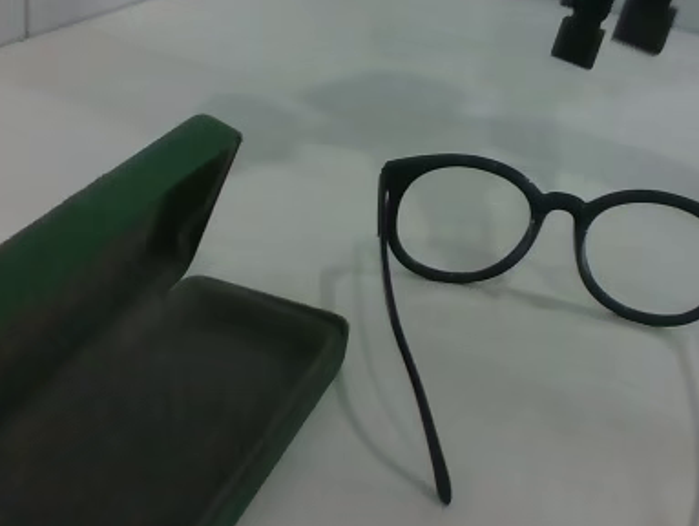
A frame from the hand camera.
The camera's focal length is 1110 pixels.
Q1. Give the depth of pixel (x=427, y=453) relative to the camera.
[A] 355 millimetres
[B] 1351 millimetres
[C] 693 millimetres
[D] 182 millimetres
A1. [A] 355 millimetres

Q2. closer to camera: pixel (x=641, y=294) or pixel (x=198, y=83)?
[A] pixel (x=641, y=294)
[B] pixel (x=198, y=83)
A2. [A] pixel (x=641, y=294)

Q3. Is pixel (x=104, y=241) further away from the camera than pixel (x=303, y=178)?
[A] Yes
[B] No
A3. [B] No

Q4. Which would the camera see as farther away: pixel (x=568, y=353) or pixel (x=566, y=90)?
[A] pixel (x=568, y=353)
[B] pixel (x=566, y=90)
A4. [B] pixel (x=566, y=90)

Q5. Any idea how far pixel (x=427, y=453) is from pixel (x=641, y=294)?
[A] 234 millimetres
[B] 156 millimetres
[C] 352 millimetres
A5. [B] 156 millimetres

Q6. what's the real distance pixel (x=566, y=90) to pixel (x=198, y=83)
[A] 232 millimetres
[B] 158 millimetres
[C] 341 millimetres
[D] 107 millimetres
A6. [A] 232 millimetres

